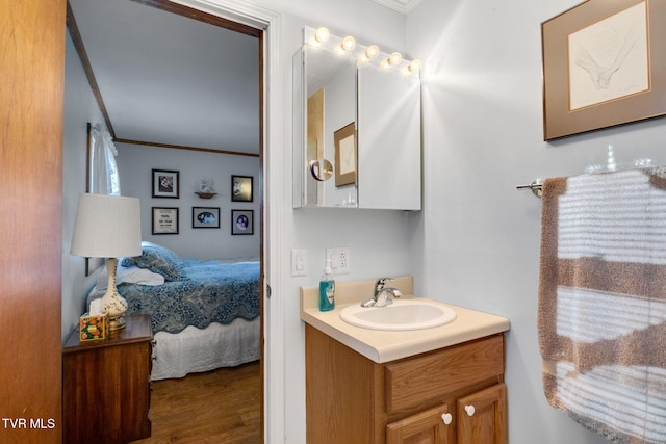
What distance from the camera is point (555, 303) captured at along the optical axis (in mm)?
1029

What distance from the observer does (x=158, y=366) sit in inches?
102

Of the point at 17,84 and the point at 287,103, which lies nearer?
the point at 17,84

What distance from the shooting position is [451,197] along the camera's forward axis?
152 cm

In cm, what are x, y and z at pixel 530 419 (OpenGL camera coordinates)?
(73, -74, -122)

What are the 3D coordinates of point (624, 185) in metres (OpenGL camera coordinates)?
(0.80, 0.10, -0.89)

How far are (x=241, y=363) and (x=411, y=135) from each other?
7.83 ft

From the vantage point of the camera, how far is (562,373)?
997 mm

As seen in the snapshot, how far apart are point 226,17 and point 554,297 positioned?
160cm

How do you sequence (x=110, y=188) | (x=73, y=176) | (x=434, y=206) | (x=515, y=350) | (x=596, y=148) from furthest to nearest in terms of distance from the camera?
(x=110, y=188)
(x=73, y=176)
(x=434, y=206)
(x=515, y=350)
(x=596, y=148)

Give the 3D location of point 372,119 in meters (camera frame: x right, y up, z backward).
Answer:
(0.18, 0.48, -1.53)

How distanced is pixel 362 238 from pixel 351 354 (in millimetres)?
622

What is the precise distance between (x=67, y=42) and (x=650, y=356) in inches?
119

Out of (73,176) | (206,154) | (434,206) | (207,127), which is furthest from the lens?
(206,154)

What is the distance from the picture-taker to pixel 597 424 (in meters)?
0.91

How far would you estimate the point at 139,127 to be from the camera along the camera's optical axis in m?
4.05

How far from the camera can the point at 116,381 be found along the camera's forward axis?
1.73 meters

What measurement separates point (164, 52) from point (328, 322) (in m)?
2.30

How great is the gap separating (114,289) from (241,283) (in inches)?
43.2

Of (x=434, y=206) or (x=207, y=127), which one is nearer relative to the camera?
(x=434, y=206)

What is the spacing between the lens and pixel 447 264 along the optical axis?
1540mm

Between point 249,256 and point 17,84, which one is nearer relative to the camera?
point 17,84

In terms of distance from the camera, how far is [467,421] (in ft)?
3.85
